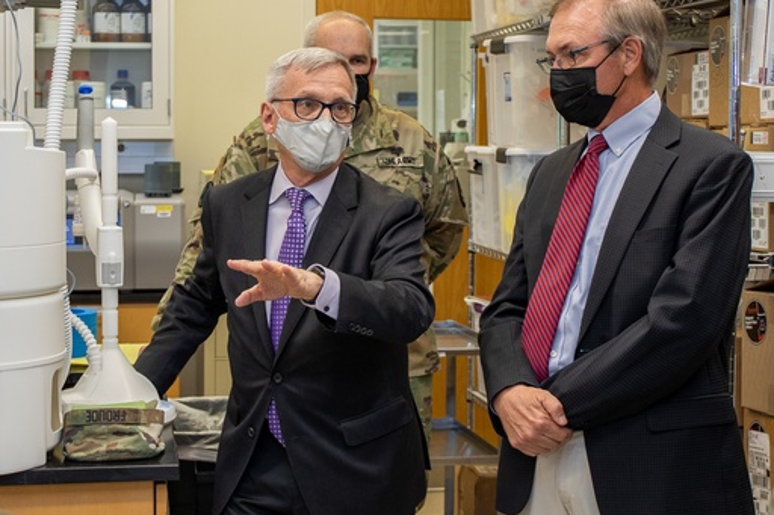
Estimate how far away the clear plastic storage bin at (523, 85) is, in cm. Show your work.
Endpoints: (525, 33), (532, 150)
Real size ≈ 32.8 cm
Apparent size = √((532 − 525)² + (150 − 33)²) = 117 px
Focal length ≈ 1250 px
Depth = focal length × real size ÷ apparent size = 1250 × 32.8 ÷ 117 = 350.4 cm
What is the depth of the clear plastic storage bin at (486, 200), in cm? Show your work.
Endpoints: (482, 145), (489, 250)
Real size ≈ 31.0 cm
Apparent size = √((489 − 482)² + (250 − 145)²) = 105 px
Depth = focal length × real size ÷ apparent size = 1250 × 31.0 ÷ 105 = 369.0 cm
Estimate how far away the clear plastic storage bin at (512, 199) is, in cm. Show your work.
Endpoints: (548, 151), (503, 254)
Real size ≈ 31.4 cm
Apparent size = √((548 − 503)² + (254 − 151)²) = 112 px
Depth = focal length × real size ÷ apparent size = 1250 × 31.4 ÷ 112 = 350.4 cm
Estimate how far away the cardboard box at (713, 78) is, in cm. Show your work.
Endpoints: (714, 18), (712, 128)
Real size ≈ 25.7 cm
Apparent size = √((714 − 712)² + (128 − 18)²) = 110 px
Depth = focal length × real size ÷ apparent size = 1250 × 25.7 ÷ 110 = 292.0 cm
